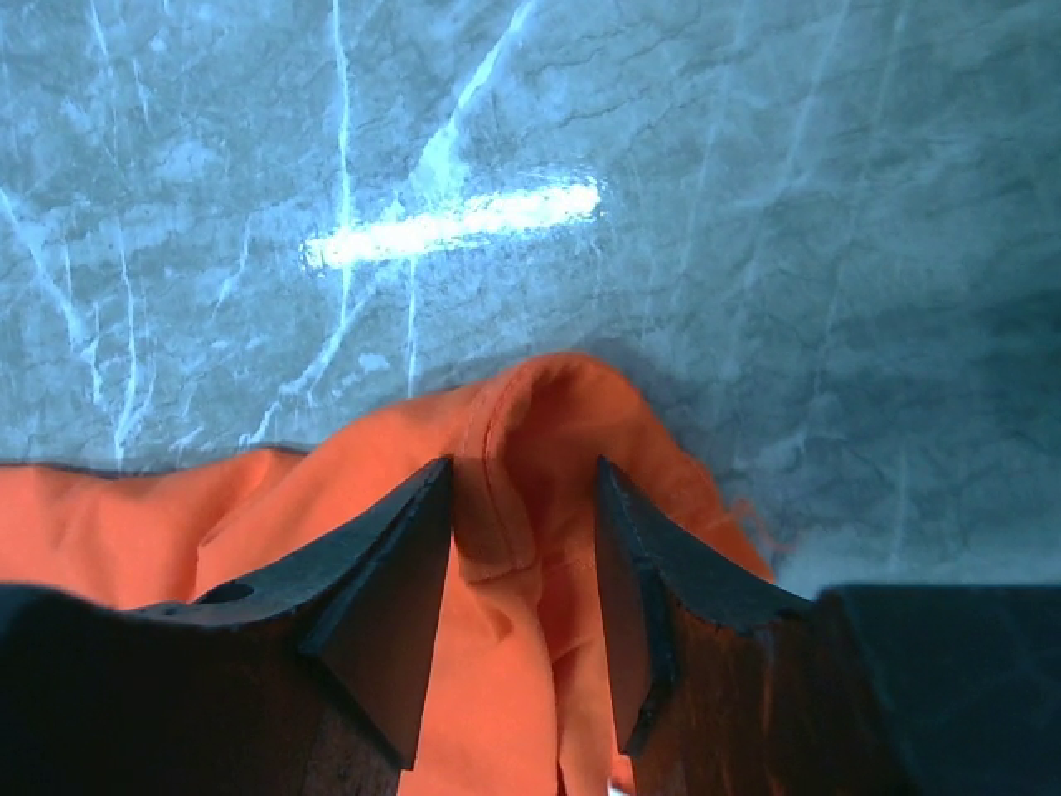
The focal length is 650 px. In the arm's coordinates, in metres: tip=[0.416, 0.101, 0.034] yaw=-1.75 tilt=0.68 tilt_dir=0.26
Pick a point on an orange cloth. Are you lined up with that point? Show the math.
Orange cloth: pixel (518, 713)
Where the gripper would land, going straight down: (520, 475)
Offset right in the image ≈ -0.004 m
Offset up in the image ≈ -0.072 m
Image right, in the arm's axes = (cos(yaw), sin(yaw)) = (cos(-1.75), sin(-1.75)) = (-0.178, -0.984)
Image up, in the arm's axes = (-sin(yaw), cos(yaw)) = (0.984, -0.178)
Move = offset right · image right + offset up · image up = -0.004 · (-0.178, -0.984) + (-0.072) · (0.984, -0.178) = (-0.070, 0.017) m
Target = tip + move = (0.416, 0.101) + (-0.070, 0.017) = (0.346, 0.118) m
Length of the move = √((-0.070)² + 0.017²) = 0.072 m
Lined up (within 0.02 m)? 0.072 ≥ 0.02, so no
